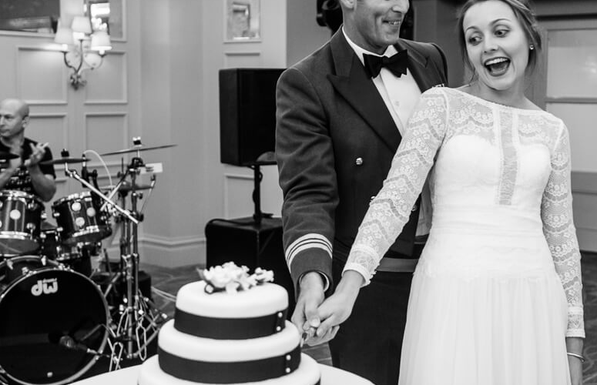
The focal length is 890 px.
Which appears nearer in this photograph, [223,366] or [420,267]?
[223,366]

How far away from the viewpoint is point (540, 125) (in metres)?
2.01

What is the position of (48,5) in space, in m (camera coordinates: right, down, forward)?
(-1.89, -1.42, 6.81)

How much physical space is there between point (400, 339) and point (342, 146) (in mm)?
506

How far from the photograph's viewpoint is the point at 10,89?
660cm

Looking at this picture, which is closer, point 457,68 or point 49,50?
point 49,50

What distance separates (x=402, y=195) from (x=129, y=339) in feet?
10.4

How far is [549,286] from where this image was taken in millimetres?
1958

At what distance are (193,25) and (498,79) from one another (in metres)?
5.51

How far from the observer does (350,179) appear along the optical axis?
2192 millimetres

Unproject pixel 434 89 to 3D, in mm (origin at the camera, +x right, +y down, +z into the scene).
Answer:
(312, -236, 2029)

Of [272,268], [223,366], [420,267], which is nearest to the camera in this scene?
[223,366]

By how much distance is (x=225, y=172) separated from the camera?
7308 mm

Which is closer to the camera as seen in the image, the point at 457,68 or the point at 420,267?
the point at 420,267

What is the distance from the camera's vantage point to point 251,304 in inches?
58.1

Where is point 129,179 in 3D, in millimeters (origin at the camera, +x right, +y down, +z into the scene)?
(-1437, -116, 7635)

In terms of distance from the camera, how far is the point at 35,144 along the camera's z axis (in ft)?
17.3

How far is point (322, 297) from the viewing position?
180 cm

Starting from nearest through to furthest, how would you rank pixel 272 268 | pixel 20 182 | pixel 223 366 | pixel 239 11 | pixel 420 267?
pixel 223 366 < pixel 420 267 < pixel 20 182 < pixel 272 268 < pixel 239 11

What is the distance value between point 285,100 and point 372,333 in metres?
0.62

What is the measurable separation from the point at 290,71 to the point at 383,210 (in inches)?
20.4

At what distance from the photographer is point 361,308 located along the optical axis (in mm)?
2222

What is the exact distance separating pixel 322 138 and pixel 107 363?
313cm
